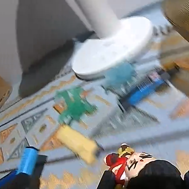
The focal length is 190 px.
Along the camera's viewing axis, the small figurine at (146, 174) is 0.10 meters out.
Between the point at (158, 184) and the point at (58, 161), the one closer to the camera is the point at (158, 184).
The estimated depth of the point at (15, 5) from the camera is 0.40 meters.
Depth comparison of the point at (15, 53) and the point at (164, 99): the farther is the point at (15, 53).
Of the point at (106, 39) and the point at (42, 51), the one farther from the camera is the point at (42, 51).
